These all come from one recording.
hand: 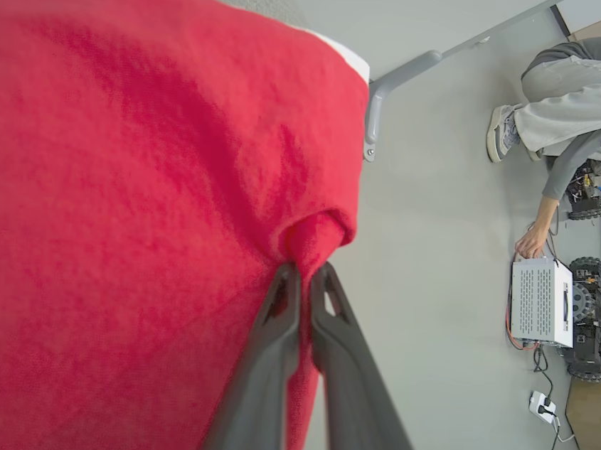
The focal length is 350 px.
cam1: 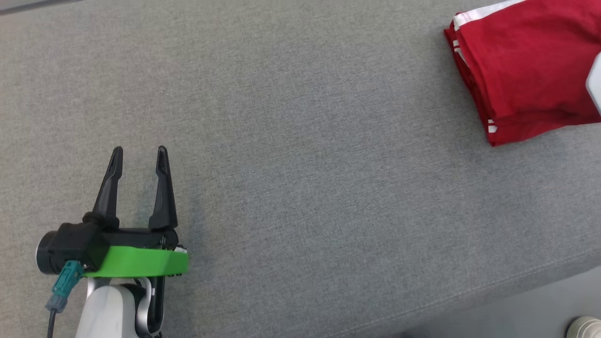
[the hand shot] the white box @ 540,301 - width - 0.26 m
